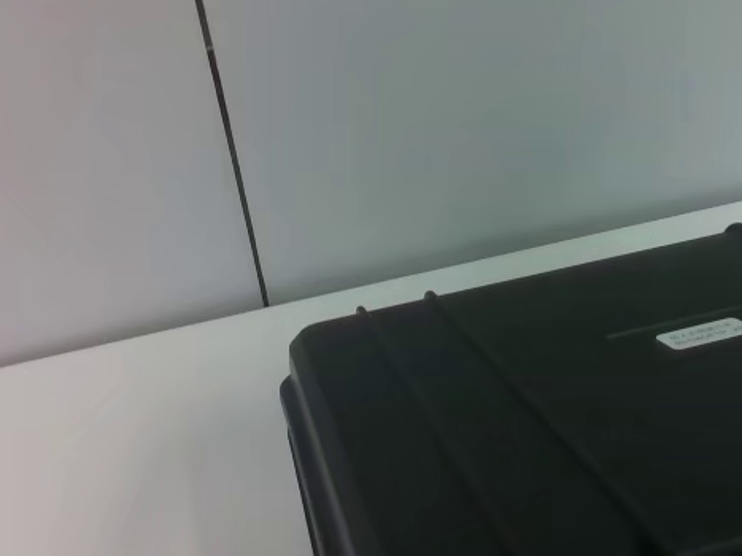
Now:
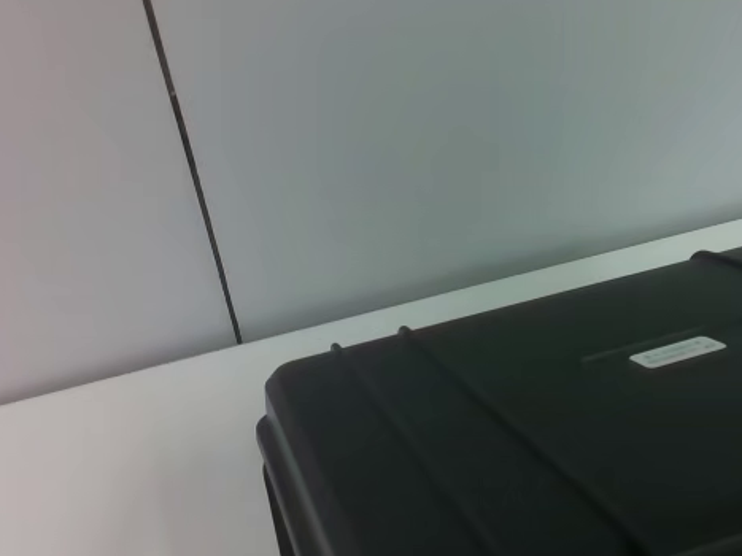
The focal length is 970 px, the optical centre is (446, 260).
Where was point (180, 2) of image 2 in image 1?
out of view
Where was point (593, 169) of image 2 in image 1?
[625, 139]
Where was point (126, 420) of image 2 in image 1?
[153, 378]
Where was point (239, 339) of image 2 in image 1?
[266, 301]
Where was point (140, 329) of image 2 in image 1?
[168, 289]
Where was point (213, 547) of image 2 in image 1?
[240, 504]
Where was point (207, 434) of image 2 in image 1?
[234, 394]
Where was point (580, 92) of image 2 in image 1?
[616, 60]
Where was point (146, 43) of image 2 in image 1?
out of view
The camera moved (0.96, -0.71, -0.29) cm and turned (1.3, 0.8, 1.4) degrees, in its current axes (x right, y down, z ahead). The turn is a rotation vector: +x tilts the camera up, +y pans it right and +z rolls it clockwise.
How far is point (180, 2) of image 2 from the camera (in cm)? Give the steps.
Match in image 1: out of view, so can't triangulate
Estimated depth ≈ 46.9 cm
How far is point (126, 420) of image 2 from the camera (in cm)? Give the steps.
Match in image 1: (153, 378)
Lens distortion: small
Corrected for the turn = (153, 378) rotated by (-1.3, -0.8, -1.4) degrees = (140, 408)
Disparity in x = 140 − 126 = 14 px
Pixels from centre = 140 − 446 = -306 px
Depth = (focal length × move right − pixels from centre × move ahead) ÷ disparity = (970 × 0.96 − (-306) × (-0.29)) ÷ 14 = (931.2 − 88.74) ÷ 14 = 842.46 ÷ 14 = 60.2 cm
